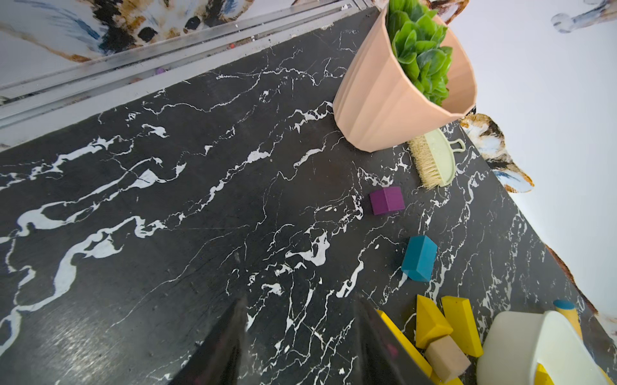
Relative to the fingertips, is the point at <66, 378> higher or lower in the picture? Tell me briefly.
In the picture, the point at <66, 378> appears lower than the fingertips.
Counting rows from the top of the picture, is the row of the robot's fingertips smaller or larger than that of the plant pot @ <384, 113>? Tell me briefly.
The row number is larger for the robot's fingertips.
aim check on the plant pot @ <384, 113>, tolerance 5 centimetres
No
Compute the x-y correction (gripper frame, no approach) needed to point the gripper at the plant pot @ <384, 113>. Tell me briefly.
Move 3.5 inches to the right and 2.0 inches up.
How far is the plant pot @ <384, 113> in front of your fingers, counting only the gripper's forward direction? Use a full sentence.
The approach depth from the fingertips to the plant pot @ <384, 113> is about 7.0 inches.
